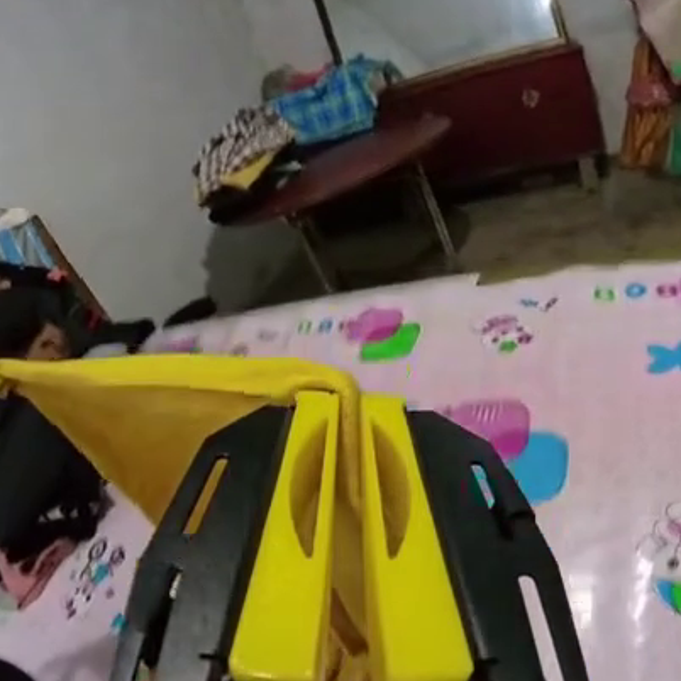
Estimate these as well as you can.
depth at pixel <60, 199>: 2.20 meters
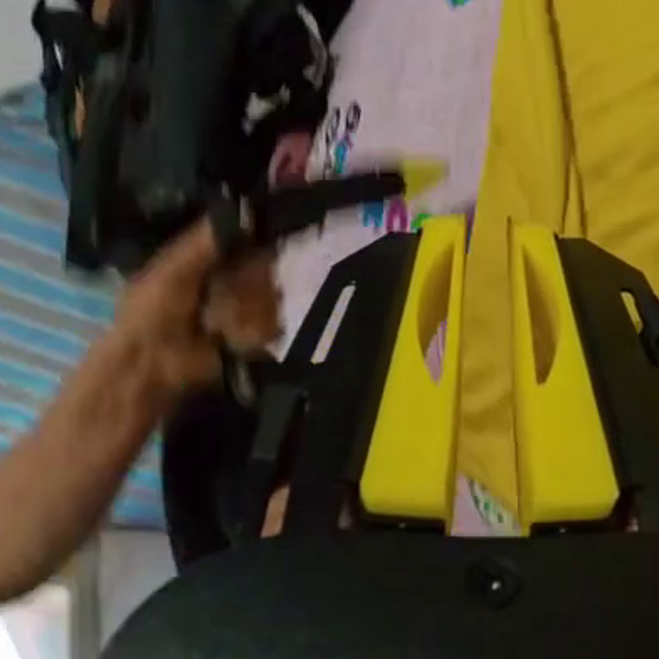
depth at pixel <474, 106>: 0.30 meters
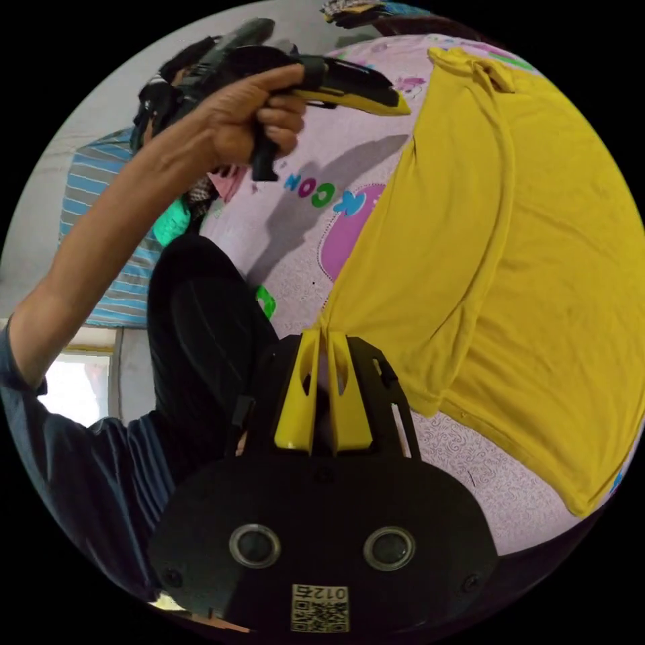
depth at pixel <405, 322>: 0.16 meters
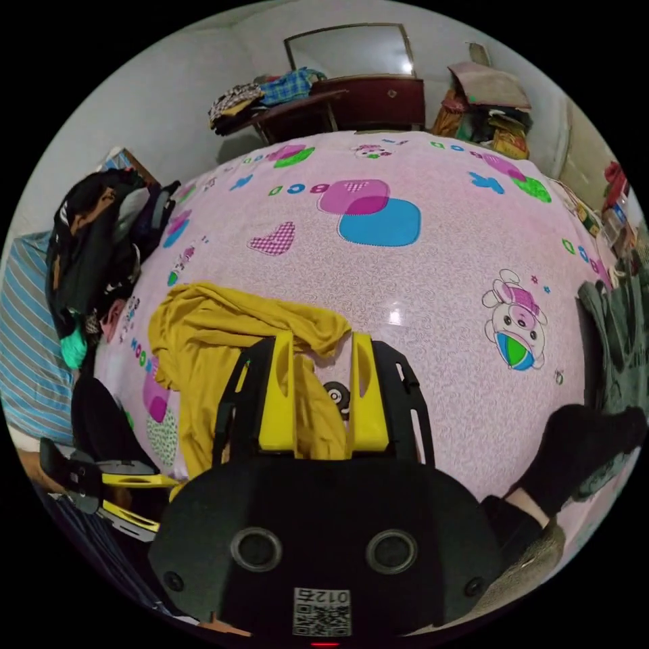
depth at pixel <353, 318>: 0.24 meters
